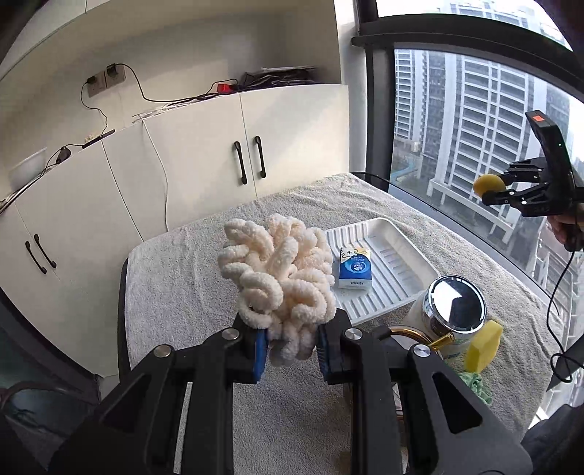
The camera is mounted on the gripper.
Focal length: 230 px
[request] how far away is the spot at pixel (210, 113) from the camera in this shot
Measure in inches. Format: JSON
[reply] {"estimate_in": 19.6}
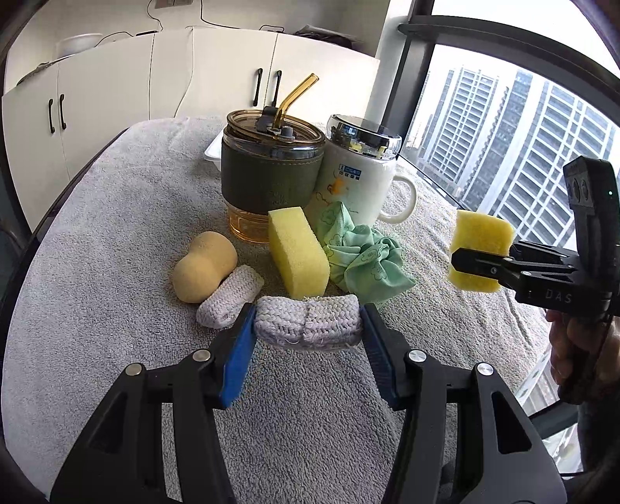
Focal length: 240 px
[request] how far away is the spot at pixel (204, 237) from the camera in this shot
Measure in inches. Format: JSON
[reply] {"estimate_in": 6.8}
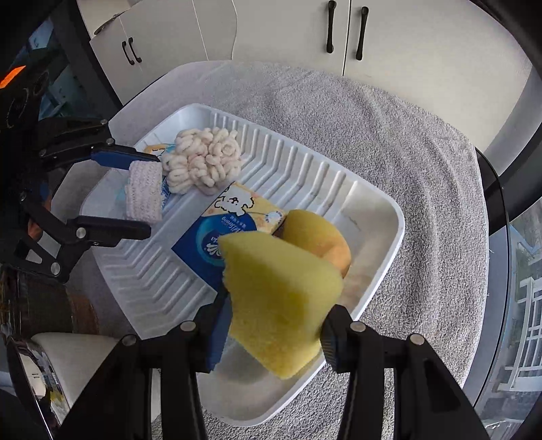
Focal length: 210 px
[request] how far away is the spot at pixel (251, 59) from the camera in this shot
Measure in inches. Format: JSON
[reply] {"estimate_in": 15.1}
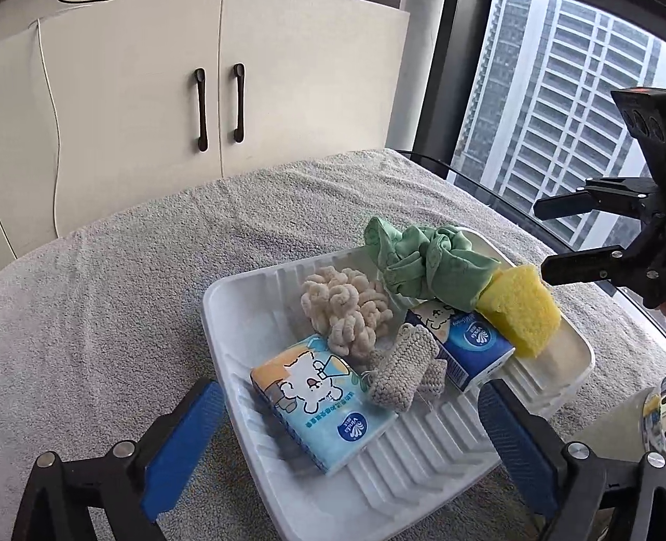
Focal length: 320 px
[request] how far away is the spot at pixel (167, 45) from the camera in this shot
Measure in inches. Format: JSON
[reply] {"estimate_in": 12.2}
